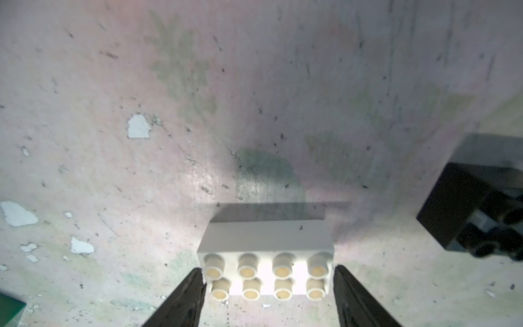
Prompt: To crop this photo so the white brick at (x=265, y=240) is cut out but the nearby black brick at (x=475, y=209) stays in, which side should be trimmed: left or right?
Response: left

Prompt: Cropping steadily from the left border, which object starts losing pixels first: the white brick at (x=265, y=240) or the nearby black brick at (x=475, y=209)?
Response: the white brick

